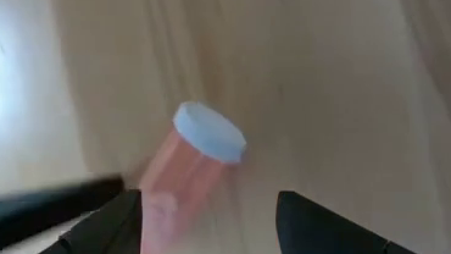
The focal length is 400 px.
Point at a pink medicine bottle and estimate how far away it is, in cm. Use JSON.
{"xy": [184, 174], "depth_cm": 15.2}
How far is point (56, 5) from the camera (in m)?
0.176
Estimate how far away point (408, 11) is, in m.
0.119
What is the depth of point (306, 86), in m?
0.134
